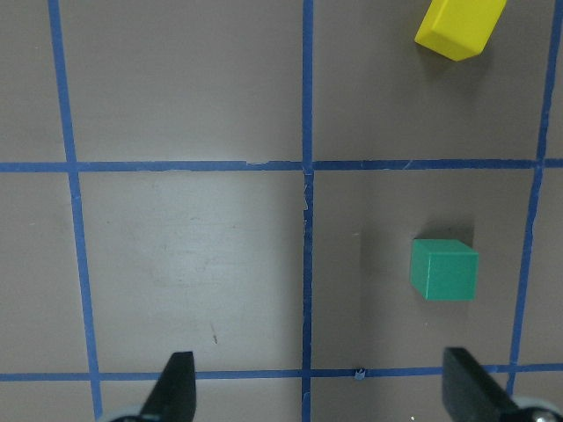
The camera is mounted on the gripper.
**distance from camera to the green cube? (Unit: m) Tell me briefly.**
Along the camera's viewing axis, the green cube is 0.393 m out.

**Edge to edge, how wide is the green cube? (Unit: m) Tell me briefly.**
A gripper closing on the green cube needs an opening of about 0.067 m.

